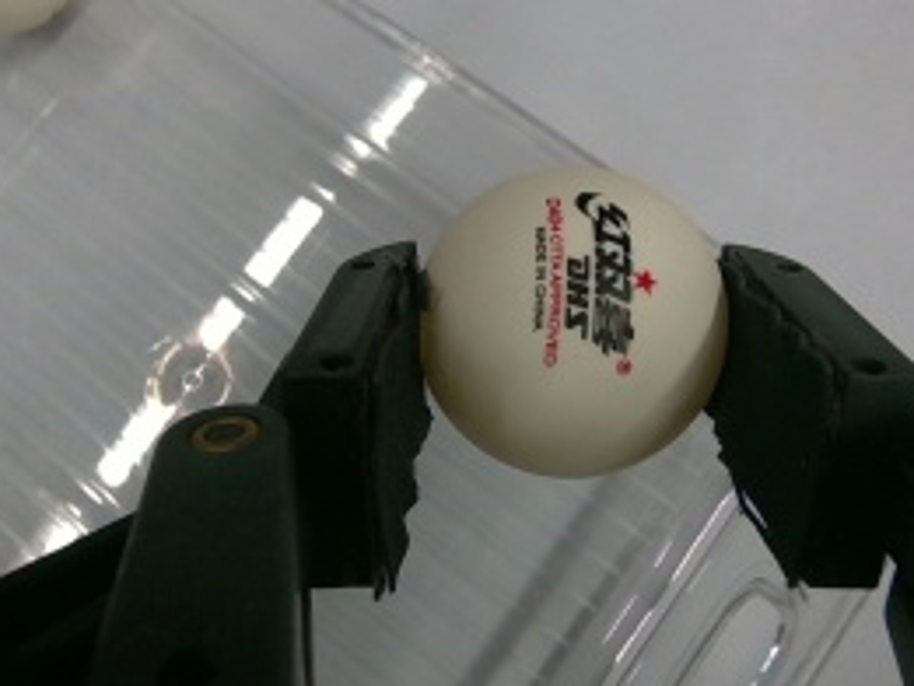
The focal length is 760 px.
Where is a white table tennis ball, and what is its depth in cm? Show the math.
Pixel: (576, 323)
Edge pixels: (425, 322), (726, 322)
Apparent size = 726 − 425 = 301 px
Real size ≈ 3.7 cm
Depth = focal length × real size ÷ apparent size = 760 × 3.7 ÷ 301 = 9.3 cm
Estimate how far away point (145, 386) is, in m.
0.19
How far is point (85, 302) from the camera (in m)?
0.20
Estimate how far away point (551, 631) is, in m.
0.18
